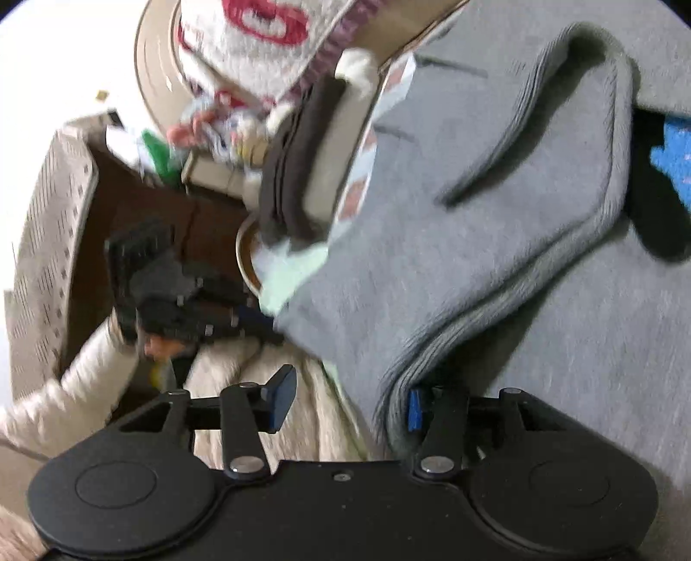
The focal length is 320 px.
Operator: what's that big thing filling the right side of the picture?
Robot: it's a piece of grey fabric that looks like clothing.
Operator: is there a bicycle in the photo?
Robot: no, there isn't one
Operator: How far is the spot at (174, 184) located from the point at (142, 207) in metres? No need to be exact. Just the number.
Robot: 0.26
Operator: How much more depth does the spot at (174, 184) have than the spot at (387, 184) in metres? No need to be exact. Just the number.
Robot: 0.57
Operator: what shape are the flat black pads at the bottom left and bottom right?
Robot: they're rounded, almost circular.
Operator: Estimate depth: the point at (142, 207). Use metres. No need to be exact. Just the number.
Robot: 0.71
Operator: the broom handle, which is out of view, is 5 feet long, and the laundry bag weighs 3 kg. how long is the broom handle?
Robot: 5 feet
